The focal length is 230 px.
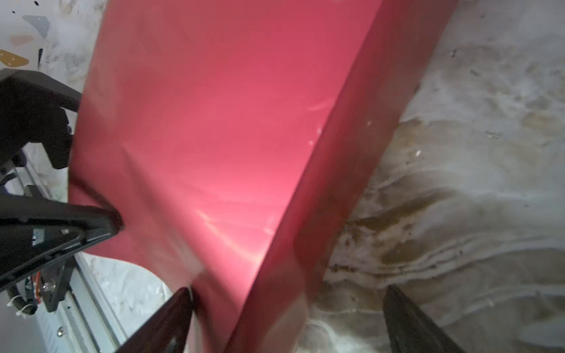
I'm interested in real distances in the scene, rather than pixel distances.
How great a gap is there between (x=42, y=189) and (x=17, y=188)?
6.1 cm

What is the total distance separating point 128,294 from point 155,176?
0.638 ft

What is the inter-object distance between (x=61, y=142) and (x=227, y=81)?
19.0 centimetres

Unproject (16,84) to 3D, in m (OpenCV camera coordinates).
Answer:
(-0.173, -0.057, 0.151)

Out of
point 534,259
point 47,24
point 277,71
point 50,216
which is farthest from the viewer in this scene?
point 47,24

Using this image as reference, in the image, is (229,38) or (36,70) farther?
(36,70)

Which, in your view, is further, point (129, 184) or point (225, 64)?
point (129, 184)

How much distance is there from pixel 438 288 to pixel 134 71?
0.501 ft

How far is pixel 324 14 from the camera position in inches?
2.12

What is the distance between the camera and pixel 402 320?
80 mm

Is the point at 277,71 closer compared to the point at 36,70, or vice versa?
the point at 277,71

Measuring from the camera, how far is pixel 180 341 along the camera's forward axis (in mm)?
87

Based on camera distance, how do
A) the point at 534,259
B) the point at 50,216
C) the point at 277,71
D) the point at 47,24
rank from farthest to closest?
1. the point at 47,24
2. the point at 50,216
3. the point at 534,259
4. the point at 277,71

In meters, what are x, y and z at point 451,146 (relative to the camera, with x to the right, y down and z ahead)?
(0.075, -0.013, 0.099)

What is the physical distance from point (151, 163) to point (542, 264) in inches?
5.88

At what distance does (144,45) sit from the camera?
0.09 meters

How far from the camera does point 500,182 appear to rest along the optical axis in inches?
3.55

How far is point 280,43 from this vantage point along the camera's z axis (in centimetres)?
5.9

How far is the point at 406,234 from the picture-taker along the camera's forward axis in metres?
0.11

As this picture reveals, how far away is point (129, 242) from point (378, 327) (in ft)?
0.45

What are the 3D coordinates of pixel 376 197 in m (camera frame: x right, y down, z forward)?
(0.047, 0.010, 0.114)

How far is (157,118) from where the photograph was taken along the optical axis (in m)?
0.08

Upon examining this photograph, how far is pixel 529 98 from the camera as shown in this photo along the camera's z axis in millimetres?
87
